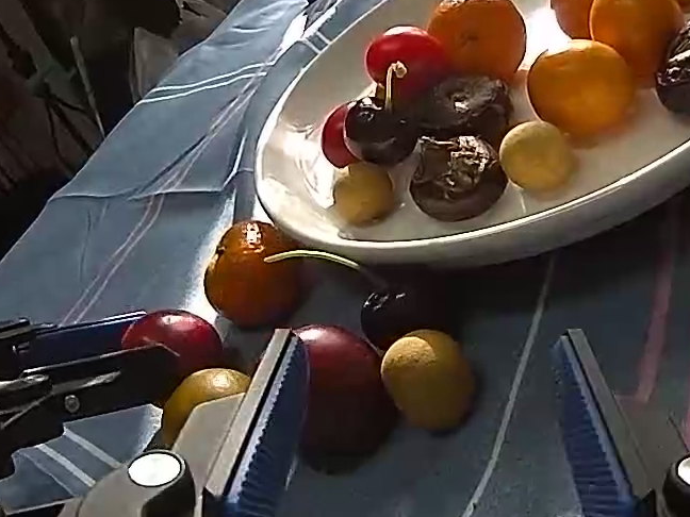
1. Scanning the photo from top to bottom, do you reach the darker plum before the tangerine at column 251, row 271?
No
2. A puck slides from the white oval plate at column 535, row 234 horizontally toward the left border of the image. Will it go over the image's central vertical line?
Yes
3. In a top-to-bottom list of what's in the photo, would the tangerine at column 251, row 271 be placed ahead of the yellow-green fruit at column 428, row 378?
Yes
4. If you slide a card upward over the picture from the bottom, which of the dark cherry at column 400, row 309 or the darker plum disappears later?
The dark cherry
